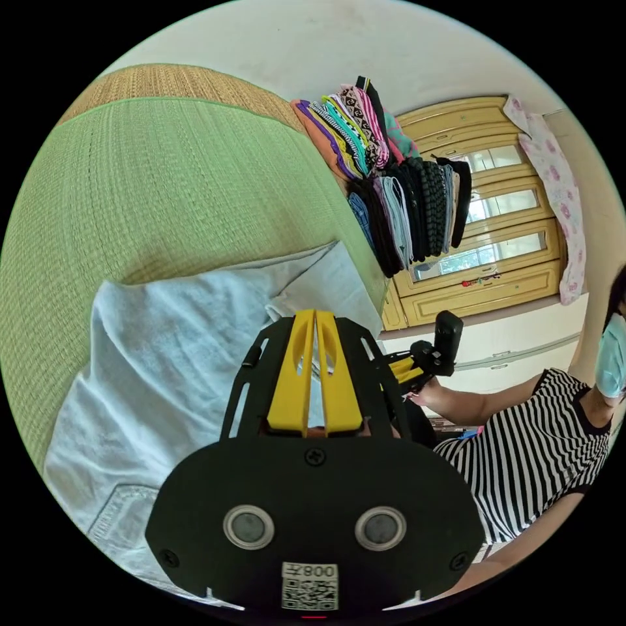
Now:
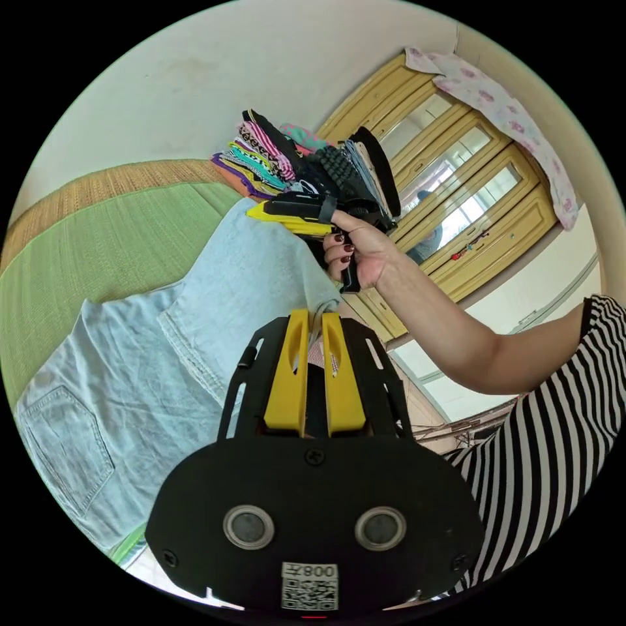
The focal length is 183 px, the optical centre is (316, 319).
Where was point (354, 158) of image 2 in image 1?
[447, 184]
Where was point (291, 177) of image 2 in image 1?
[381, 166]
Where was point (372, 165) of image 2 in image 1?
[457, 198]
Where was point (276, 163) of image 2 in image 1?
[375, 147]
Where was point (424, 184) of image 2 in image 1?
hidden
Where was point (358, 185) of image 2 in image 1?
[440, 209]
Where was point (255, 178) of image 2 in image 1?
[348, 150]
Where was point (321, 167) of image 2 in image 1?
[417, 176]
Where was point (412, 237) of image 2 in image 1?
hidden
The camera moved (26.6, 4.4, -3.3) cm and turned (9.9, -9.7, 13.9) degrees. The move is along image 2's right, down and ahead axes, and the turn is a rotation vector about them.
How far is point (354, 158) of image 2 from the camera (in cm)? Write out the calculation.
In image 1: (447, 184)
Lens distortion: too large to triangulate
Estimated depth ≈ 43.7 cm
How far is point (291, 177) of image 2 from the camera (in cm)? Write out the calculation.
In image 1: (381, 166)
Lens distortion: too large to triangulate
Estimated depth ≈ 53.6 cm
